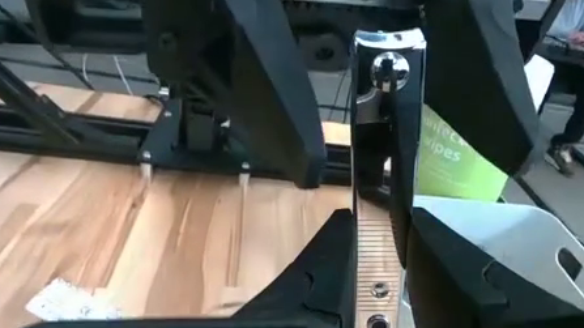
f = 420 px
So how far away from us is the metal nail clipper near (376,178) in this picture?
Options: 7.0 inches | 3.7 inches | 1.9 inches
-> 3.7 inches
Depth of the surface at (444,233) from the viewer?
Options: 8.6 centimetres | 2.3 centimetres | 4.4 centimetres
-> 8.6 centimetres
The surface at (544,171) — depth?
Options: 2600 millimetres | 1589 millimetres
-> 2600 millimetres
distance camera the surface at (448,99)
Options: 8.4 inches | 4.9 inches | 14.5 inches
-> 4.9 inches
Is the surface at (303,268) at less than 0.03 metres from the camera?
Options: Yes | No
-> No
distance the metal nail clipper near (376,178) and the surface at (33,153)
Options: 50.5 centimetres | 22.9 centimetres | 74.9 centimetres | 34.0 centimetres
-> 50.5 centimetres
